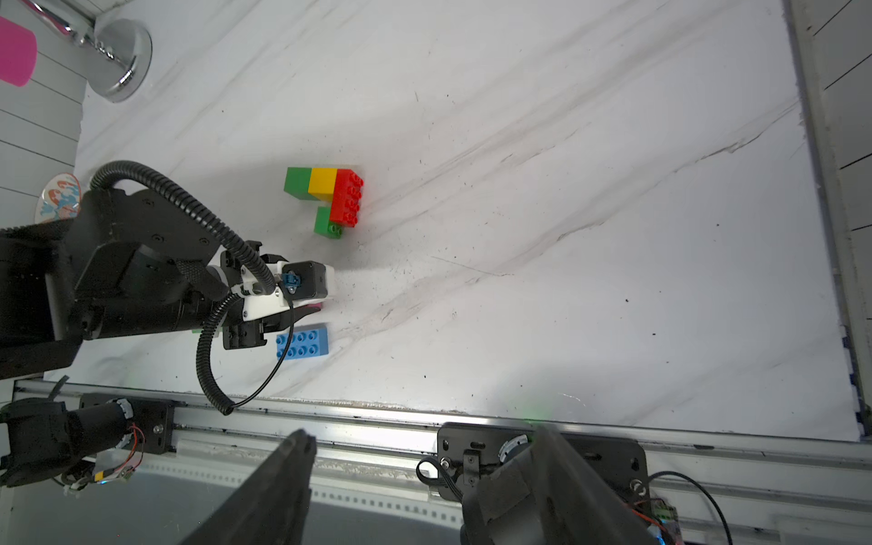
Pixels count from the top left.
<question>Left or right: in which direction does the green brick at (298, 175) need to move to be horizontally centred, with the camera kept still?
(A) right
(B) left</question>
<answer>(A) right</answer>
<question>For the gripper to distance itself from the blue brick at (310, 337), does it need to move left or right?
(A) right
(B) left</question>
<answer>(A) right</answer>
